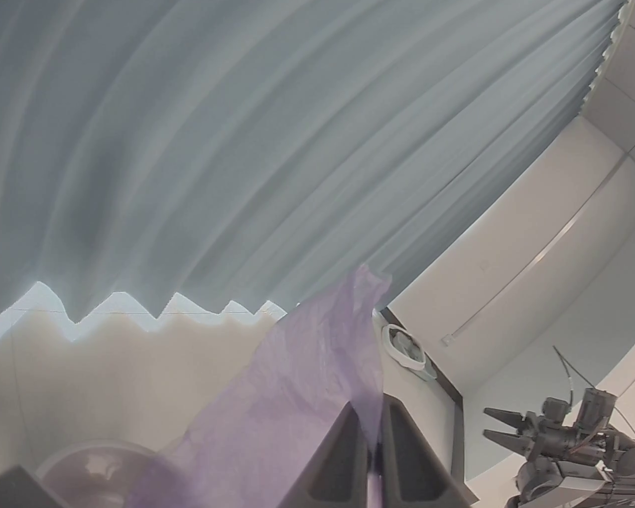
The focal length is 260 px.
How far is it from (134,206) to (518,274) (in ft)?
7.051

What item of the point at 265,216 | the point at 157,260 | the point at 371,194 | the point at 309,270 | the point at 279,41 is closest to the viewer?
the point at 279,41

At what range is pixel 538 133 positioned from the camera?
1.133 meters

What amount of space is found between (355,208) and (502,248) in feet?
4.865

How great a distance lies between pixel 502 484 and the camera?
2.223ft

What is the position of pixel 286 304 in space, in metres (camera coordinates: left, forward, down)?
(0.134, 1.077, 0.210)

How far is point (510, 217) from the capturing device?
158.7cm

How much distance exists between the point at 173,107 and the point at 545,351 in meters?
2.103

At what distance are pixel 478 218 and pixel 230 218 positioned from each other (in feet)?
5.845

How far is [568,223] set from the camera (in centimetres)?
137.7

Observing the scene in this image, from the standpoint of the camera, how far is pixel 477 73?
22.29 inches

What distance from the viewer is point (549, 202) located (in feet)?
4.768

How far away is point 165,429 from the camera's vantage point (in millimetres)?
452

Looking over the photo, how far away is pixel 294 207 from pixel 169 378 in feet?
1.714

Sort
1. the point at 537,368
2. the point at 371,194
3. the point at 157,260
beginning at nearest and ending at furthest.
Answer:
the point at 157,260, the point at 371,194, the point at 537,368

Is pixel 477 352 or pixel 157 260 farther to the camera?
pixel 477 352

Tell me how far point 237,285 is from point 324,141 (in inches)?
19.13

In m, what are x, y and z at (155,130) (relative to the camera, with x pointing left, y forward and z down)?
(0.227, 0.314, -0.167)

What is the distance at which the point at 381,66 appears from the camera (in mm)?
420

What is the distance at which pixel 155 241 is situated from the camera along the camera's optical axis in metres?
0.510

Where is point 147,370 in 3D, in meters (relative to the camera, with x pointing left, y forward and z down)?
(0.412, 0.533, 0.263)

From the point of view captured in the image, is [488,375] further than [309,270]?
Yes

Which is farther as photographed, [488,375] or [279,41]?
[488,375]
